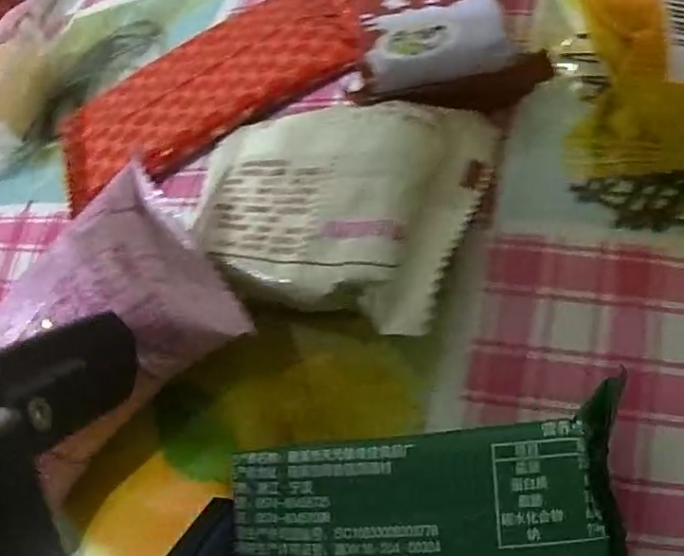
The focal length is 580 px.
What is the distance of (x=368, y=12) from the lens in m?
0.149

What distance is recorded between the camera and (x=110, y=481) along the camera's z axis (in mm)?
147

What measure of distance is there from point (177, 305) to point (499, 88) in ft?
0.308

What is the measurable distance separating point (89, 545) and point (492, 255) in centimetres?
13.5

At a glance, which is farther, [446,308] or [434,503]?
[446,308]

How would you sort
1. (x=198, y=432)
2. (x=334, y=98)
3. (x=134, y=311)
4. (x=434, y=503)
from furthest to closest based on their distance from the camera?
(x=334, y=98) → (x=198, y=432) → (x=134, y=311) → (x=434, y=503)

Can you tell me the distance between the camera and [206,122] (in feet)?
0.586

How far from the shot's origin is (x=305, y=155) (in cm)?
14.2

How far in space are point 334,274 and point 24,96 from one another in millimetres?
179

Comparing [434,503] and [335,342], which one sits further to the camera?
[335,342]

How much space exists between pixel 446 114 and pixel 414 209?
3.1 cm

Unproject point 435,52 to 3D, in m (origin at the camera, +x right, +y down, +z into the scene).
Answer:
(0.021, -0.056, 0.136)

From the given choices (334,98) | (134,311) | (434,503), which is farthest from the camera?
(334,98)

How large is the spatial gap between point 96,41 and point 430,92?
19.5 cm

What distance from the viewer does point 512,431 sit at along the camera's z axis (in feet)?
0.301

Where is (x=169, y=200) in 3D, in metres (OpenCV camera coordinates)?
(-0.056, -0.025, 0.180)

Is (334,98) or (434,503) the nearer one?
(434,503)

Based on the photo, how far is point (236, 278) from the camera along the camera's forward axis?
139 millimetres

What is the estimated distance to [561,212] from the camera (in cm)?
13.3

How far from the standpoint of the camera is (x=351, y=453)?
0.330ft

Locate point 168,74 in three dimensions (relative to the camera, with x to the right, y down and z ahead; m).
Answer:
(-0.065, -0.072, 0.194)

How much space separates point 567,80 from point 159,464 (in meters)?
0.152

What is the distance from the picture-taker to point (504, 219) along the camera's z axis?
0.137m
